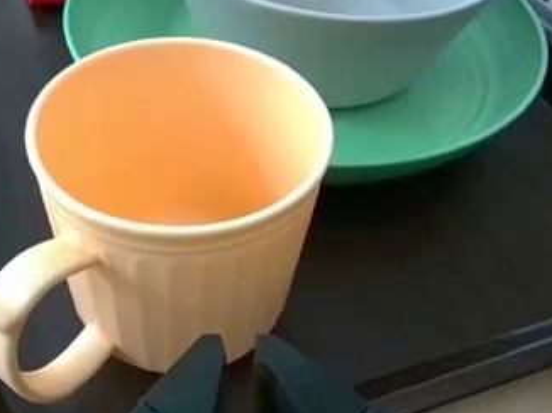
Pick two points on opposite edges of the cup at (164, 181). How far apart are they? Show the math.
Real size ≈ 11.0 cm
Edge pixels: (113, 354), (207, 41)
Size in the image = √((207 - 113)² + (354 - 41)²) = 327 px
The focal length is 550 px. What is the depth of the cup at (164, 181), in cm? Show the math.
Depth = focal length × real size / size in the image = 550 × 11.0 / 327 = 18.5 cm
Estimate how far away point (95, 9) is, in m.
0.327
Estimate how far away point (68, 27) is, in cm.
28.8
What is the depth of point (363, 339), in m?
0.219
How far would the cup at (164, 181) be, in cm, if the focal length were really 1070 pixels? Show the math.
Depth = focal length × real size / size in the image = 1070 × 11.0 / 327 = 36.0 cm
